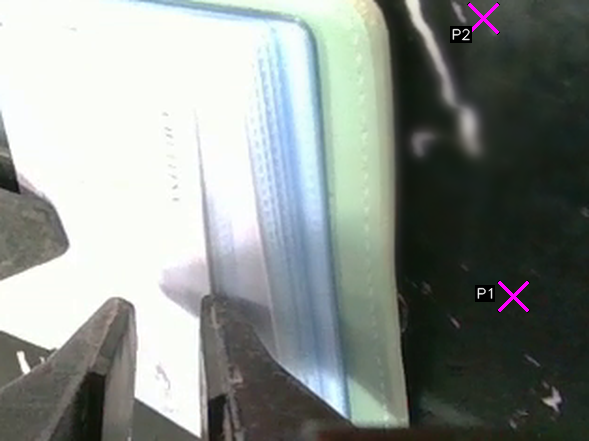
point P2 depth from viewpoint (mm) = 108
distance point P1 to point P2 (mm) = 43
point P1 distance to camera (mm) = 128
